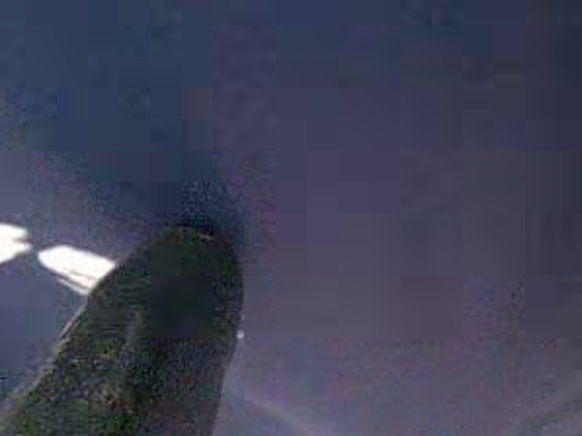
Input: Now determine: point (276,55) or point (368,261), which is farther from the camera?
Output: point (368,261)
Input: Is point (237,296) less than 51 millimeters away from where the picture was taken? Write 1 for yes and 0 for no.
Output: 0
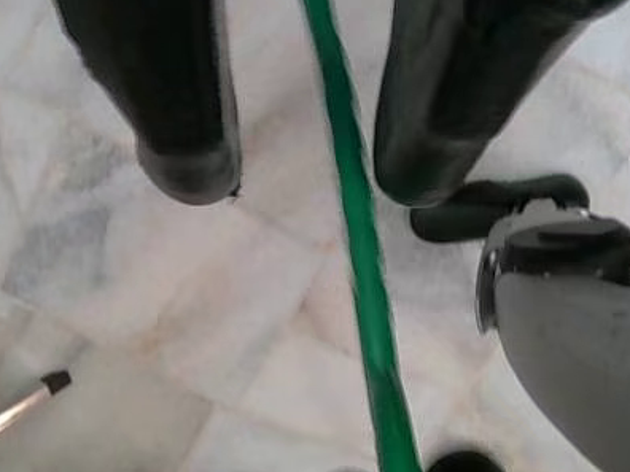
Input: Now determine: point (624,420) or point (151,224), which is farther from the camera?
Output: point (151,224)
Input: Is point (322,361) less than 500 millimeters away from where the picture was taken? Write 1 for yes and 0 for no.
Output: 0
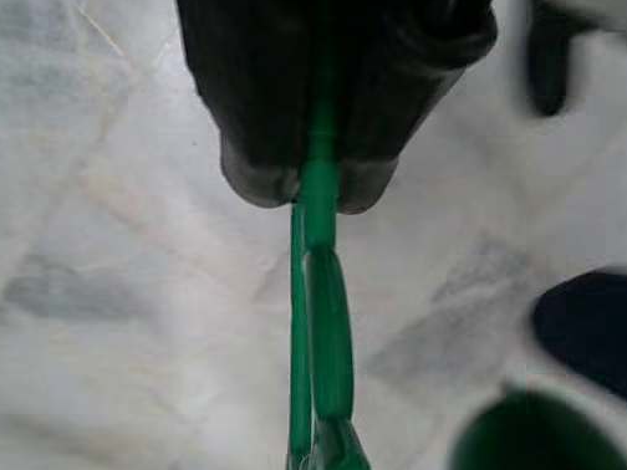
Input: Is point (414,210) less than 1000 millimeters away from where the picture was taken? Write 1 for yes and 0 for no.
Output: 1
